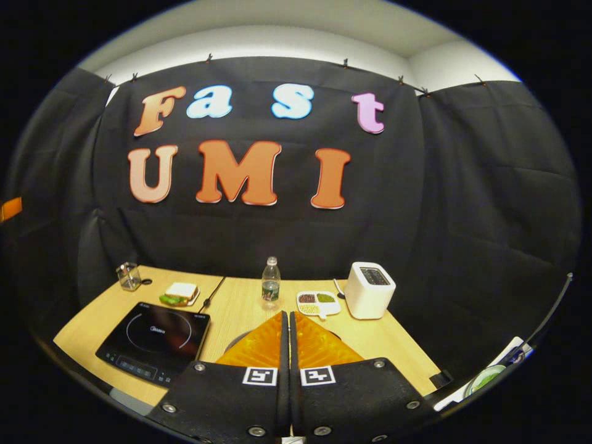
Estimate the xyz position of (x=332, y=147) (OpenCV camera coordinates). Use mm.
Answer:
(165, -378, 821)

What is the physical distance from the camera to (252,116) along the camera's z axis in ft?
2.47

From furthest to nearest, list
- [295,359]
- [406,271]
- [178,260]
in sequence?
[406,271], [178,260], [295,359]

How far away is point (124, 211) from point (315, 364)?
3.876 feet

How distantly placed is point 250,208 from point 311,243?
1.100 ft

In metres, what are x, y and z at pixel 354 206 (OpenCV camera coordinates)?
(0.274, -0.084, 0.894)

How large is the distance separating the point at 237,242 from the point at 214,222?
0.475 ft

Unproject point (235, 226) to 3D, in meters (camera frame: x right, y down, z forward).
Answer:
(-0.271, 0.020, 0.853)

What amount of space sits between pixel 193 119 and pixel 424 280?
145.0cm

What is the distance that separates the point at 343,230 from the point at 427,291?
1.910 feet

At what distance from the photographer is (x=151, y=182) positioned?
2.489 feet

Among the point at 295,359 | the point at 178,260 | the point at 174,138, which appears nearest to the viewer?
the point at 295,359

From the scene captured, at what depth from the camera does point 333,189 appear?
2.837 ft

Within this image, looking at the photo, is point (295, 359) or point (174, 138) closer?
point (295, 359)

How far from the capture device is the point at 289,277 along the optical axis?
3.072 ft

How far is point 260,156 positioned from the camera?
0.80m

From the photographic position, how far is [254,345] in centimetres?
8.7

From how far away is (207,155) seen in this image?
76.4cm

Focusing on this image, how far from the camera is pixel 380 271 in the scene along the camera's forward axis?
670 mm

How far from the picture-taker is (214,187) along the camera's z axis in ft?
2.63

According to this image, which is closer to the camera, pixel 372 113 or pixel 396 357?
pixel 396 357

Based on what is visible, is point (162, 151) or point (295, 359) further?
point (162, 151)
